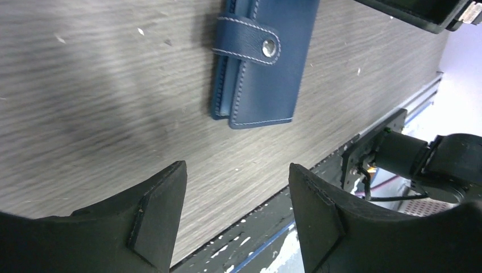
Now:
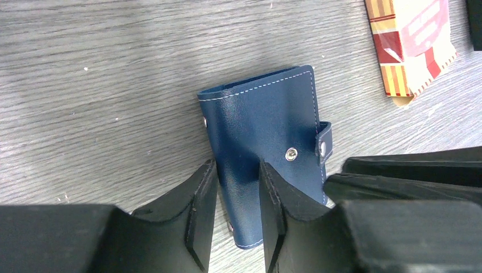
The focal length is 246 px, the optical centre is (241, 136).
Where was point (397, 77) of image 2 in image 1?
out of view
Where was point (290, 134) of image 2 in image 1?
out of view
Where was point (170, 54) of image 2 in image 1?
out of view
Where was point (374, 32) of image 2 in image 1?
out of view
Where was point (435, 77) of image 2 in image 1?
out of view
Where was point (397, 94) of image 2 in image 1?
out of view
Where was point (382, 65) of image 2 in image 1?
out of view
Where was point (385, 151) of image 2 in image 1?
[357, 42]
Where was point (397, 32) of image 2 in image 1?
out of view
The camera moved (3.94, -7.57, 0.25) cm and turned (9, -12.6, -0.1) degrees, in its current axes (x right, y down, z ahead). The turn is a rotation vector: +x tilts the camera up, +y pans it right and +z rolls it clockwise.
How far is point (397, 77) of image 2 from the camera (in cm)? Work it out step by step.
In image 1: out of view, so can't triangulate
Depth ≈ 19.9 cm
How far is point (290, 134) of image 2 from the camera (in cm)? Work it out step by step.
In image 1: out of view, so can't triangulate
Depth ≈ 15.2 cm
